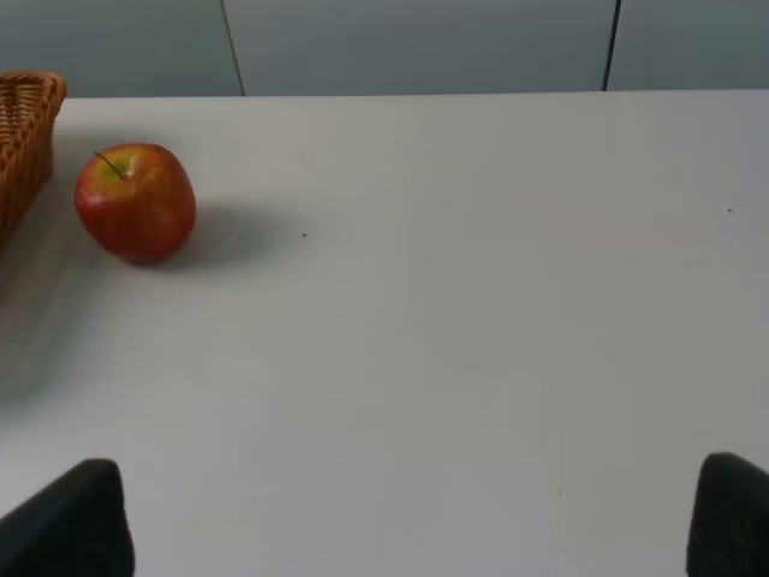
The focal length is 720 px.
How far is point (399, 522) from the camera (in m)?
0.384
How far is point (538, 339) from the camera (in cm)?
46.4
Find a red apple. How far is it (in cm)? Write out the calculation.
Position in the image: (135, 203)
Endpoints: (135, 143), (135, 262)
Span in pixels = 262 - 143 = 119 px
Actual span ≈ 8.4 cm
Distance = focal length × actual span / span in pixels = 720 × 8.4 / 119 = 50.8 cm
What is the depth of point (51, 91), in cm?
58.4
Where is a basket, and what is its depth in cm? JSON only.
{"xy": [25, 132], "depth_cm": 54.6}
